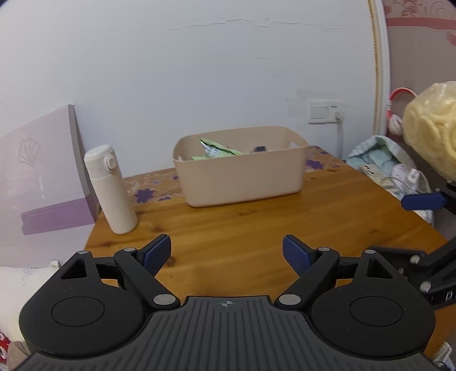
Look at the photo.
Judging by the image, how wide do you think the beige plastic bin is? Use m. ~0.283 meters
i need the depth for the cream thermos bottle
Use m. ~0.374 meters
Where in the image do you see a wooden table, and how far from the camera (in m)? [256, 228], 0.401 meters
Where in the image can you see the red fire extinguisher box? not found
